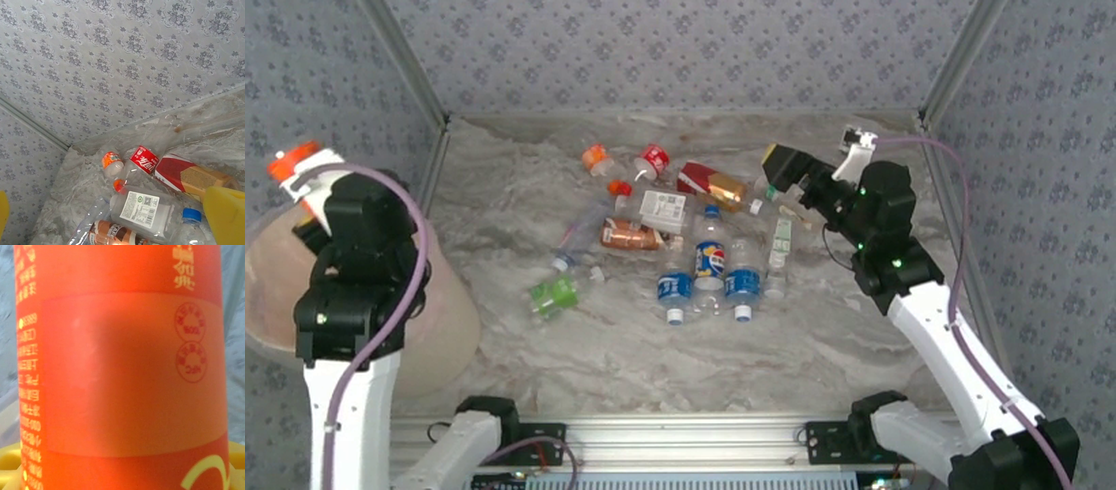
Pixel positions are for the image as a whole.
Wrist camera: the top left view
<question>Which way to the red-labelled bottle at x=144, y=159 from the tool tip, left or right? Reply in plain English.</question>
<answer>To center on the red-labelled bottle at x=144, y=159, the arm must translate right.</answer>
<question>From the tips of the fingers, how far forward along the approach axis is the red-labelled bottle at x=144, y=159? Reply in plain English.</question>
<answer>Counting only the direction the gripper points, the red-labelled bottle at x=144, y=159 is ahead of the jaw tips by 32.7 cm.</answer>
